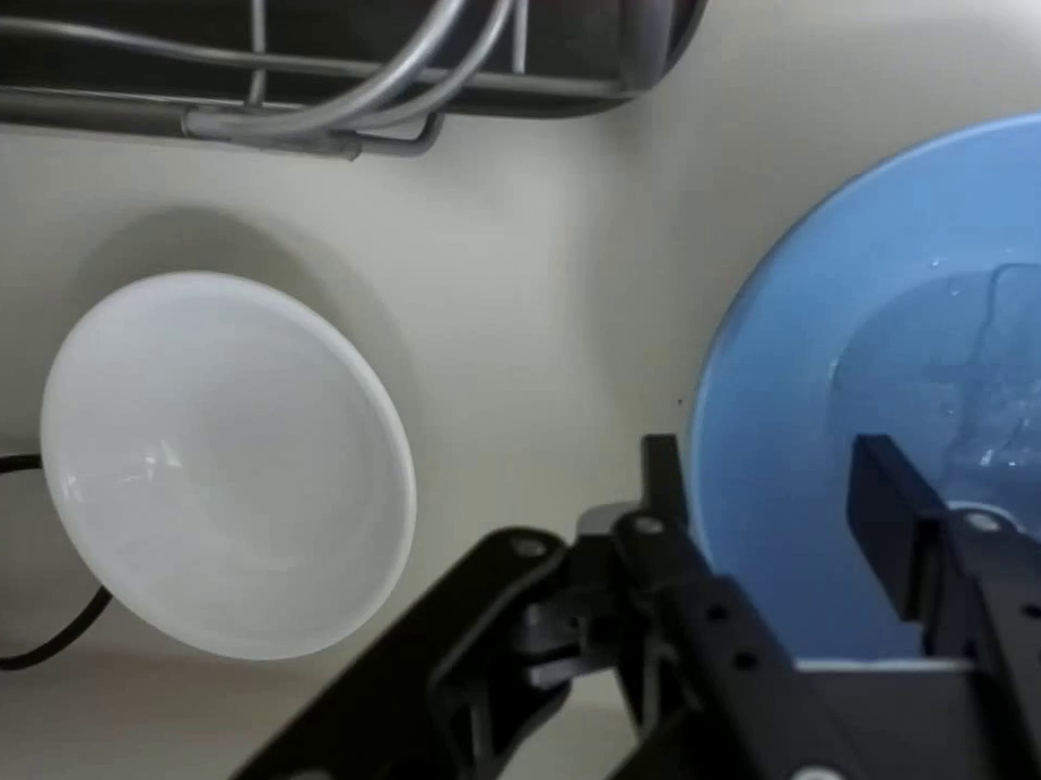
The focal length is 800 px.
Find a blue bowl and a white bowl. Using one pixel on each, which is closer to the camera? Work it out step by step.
Blue bowl: at (791, 359), depth ≈ 21.9 cm
White bowl: at (227, 468), depth ≈ 29.9 cm
Depths: 21.9 < 29.9
Answer: blue bowl
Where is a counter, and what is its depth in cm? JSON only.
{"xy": [530, 327], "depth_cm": 27.1}
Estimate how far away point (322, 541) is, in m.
0.297
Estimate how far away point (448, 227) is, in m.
0.267
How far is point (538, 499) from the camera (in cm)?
28.6
